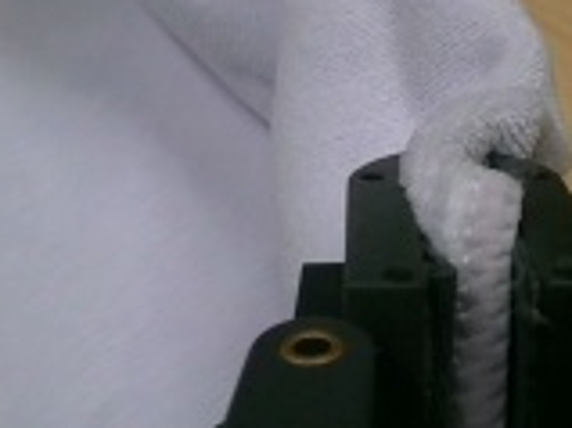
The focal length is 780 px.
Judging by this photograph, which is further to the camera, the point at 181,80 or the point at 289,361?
the point at 181,80

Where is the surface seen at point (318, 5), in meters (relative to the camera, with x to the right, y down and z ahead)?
(0.007, -0.044, 0.162)

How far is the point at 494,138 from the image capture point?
10.9cm

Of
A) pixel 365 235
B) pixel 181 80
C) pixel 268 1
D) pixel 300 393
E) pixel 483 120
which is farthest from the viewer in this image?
pixel 181 80

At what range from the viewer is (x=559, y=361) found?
75 mm

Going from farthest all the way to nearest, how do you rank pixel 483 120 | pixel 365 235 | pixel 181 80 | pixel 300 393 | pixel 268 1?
pixel 181 80 > pixel 268 1 > pixel 483 120 > pixel 365 235 > pixel 300 393

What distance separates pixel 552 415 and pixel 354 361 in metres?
0.02

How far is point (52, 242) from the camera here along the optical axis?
256 millimetres

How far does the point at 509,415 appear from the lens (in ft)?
0.28

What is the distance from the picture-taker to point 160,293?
0.24 m

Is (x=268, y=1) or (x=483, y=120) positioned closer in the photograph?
(x=483, y=120)

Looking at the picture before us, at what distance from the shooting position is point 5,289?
0.816 ft

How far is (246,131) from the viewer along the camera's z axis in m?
0.27

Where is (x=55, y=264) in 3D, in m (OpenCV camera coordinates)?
(-0.069, 0.015, 0.251)

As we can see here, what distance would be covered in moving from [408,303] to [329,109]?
81 mm

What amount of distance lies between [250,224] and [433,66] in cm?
12.1

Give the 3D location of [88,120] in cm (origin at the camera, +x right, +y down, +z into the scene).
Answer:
(-6.9, -3.4, 28.6)

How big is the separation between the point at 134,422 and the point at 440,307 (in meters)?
0.15

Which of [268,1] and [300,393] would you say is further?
[268,1]

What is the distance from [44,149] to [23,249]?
0.04 m

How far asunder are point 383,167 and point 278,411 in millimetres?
59

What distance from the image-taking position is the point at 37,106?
0.29 m

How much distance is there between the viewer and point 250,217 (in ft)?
0.83
